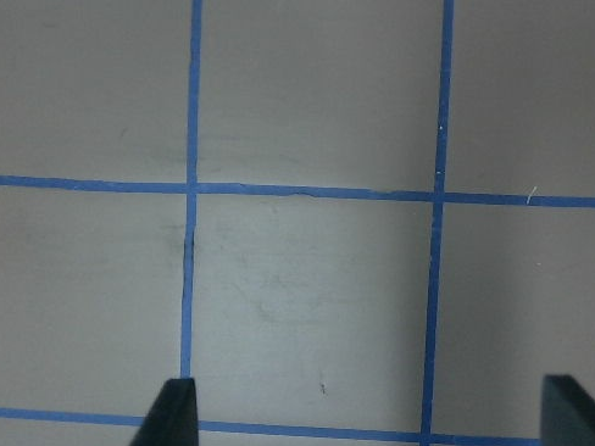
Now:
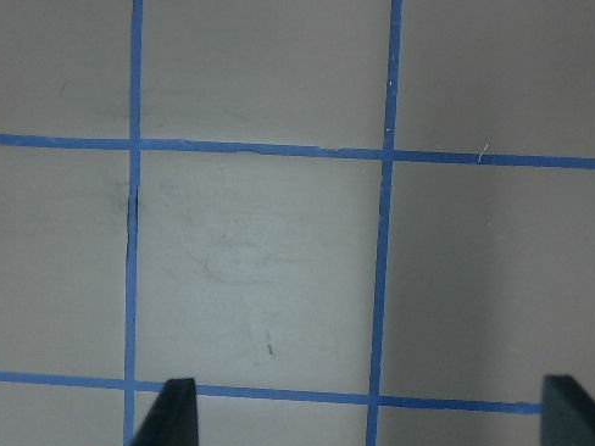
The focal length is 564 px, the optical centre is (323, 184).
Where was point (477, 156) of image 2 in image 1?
[526, 198]
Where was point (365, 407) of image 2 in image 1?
[416, 445]
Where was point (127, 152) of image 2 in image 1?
[184, 196]
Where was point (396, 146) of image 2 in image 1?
[447, 189]
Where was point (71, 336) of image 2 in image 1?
[127, 376]
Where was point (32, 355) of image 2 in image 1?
[88, 394]
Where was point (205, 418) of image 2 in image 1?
out of view
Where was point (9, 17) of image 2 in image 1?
[70, 66]
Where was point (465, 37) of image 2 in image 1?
[513, 83]
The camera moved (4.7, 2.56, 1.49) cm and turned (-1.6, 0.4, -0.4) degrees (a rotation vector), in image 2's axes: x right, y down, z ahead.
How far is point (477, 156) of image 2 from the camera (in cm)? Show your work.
Same point in image 1: (526, 198)
Lens distortion: small
Corrected for the turn = (526, 198) rotated by (1.6, -0.4, 0.4) degrees = (521, 184)
Parallax in x = 521 − 477 = 44 px
Pixels from centre = 521 − 323 = 198 px
Depth = (focal length × move right − pixels from centre × move ahead) / parallax = (564 × 4.7 − 198 × 1.49) / 44 = (2650.8 − 295.02) / 44 = 2355.78 / 44 = 53.5 cm
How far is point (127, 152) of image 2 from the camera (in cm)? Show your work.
Same point in image 1: (184, 196)
Lens distortion: small
Corrected for the turn = (184, 196) rotated by (1.6, -0.4, 0.4) degrees = (180, 179)
Parallax in x = 180 − 127 = 53 px
Pixels from centre = 180 − 323 = -143 px
Depth = (focal length × move right − pixels from centre × move ahead) / parallax = (564 × 4.7 − (-143) × 1.49) / 53 = (2650.8 − (-213.07)) / 53 = 2863.87 / 53 = 54.0 cm
